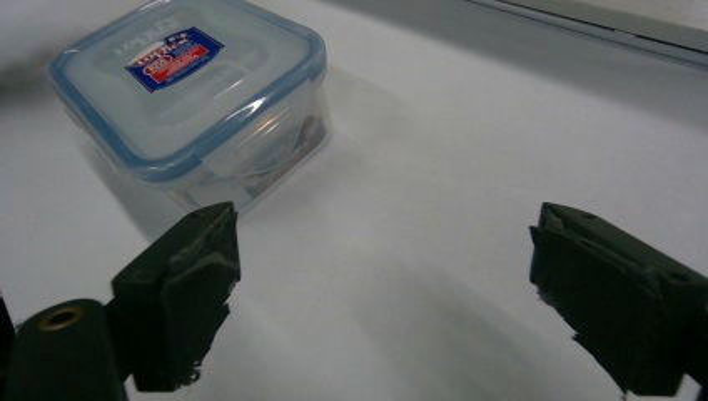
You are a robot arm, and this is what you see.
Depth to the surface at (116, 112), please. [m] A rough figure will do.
Around 0.14 m
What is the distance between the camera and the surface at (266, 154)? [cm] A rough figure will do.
Around 15 cm
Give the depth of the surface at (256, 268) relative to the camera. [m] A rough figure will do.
Around 0.15 m
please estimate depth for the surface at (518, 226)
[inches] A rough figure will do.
Around 6 in
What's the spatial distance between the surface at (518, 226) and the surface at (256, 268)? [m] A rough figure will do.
Around 0.11 m
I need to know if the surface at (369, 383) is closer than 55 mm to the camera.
No
